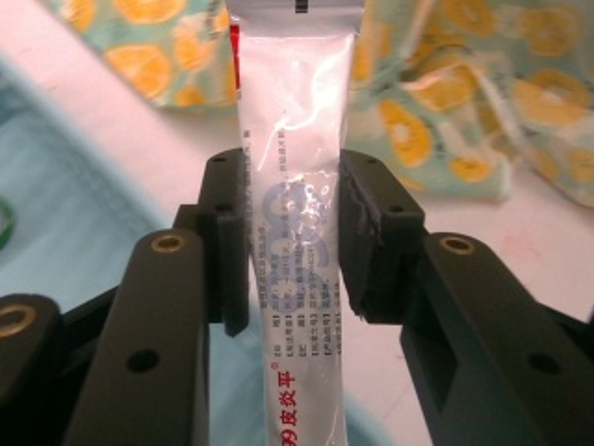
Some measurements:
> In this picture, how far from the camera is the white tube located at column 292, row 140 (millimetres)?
97 mm
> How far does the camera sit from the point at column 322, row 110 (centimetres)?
9.9 cm
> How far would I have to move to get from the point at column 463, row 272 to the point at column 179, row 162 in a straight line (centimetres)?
21.1 cm
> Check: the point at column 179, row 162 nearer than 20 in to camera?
Yes
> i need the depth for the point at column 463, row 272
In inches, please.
2.9 in
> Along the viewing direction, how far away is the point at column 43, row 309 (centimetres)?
6.0 cm
